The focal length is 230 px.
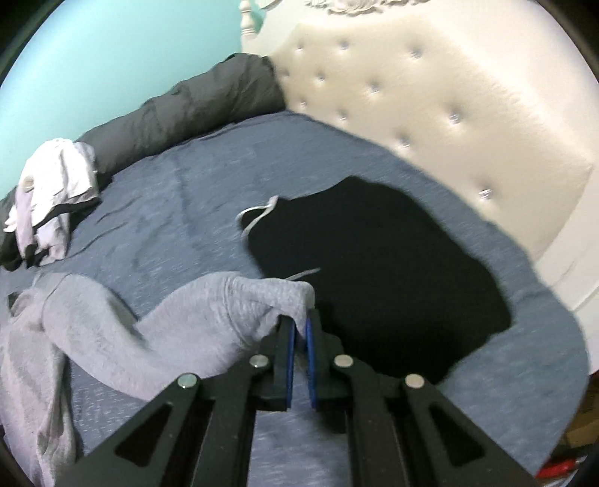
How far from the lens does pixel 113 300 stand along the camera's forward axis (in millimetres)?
239

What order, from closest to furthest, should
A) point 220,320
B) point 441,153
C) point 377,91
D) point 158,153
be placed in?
point 220,320
point 441,153
point 377,91
point 158,153

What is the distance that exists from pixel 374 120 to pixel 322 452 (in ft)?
1.84

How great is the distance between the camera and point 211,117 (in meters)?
0.60

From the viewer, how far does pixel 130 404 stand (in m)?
0.17

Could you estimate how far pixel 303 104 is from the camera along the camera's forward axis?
60.7cm

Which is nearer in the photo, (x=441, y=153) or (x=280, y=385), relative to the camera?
(x=280, y=385)

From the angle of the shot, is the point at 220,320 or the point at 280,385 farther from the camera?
the point at 220,320

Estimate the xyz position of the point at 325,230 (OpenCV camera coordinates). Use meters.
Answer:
(0.028, -0.029, 0.250)

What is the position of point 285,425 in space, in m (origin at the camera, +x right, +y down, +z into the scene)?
(-0.013, 0.149, 0.165)

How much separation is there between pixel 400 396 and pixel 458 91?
0.41m

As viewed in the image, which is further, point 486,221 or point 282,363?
point 486,221

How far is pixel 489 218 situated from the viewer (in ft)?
0.94

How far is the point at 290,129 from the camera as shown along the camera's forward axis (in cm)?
56.7

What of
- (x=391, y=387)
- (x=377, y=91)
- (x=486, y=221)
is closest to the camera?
(x=391, y=387)

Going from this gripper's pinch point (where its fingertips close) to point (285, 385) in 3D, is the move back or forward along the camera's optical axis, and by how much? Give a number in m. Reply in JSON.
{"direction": "back", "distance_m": 0.061}

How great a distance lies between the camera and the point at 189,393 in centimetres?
5.7

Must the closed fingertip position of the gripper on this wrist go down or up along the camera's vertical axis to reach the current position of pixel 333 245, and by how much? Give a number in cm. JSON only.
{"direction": "up", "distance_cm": 4.8}

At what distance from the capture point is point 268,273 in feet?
0.80

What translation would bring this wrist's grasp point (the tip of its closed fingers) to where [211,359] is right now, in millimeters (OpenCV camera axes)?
(-65, 37, 17)

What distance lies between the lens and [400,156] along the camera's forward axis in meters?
0.41

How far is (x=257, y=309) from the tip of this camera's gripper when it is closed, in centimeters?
2.8

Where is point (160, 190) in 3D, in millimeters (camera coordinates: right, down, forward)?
(-331, -160, 460)

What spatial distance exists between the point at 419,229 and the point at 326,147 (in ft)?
1.12

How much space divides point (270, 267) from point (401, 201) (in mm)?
175

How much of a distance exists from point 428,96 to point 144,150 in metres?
0.79

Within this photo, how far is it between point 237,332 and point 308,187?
0.997ft
